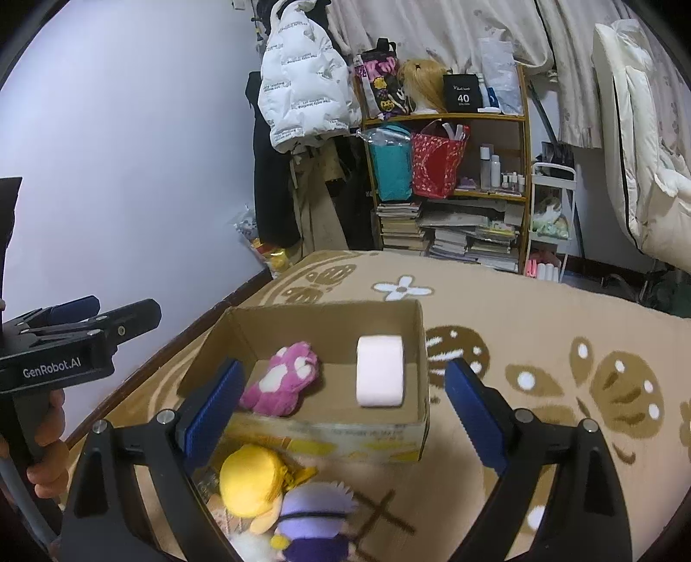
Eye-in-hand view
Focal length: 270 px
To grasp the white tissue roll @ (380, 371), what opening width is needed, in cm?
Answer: For the white tissue roll @ (380, 371), the width is 5.1 centimeters.
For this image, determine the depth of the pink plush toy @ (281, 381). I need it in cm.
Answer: Along the camera's viewing axis, the pink plush toy @ (281, 381) is 29.4 centimeters out.
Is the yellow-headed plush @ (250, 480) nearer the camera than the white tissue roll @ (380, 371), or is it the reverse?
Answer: Of the two, the yellow-headed plush @ (250, 480) and the white tissue roll @ (380, 371), the one nearest the camera is the yellow-headed plush.
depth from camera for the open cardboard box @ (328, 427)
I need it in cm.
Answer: The estimated depth of the open cardboard box @ (328, 427) from the camera is 18.0 centimeters.
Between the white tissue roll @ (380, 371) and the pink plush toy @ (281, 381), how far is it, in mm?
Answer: A straight line from the pink plush toy @ (281, 381) to the white tissue roll @ (380, 371) would be 117 millimeters long.
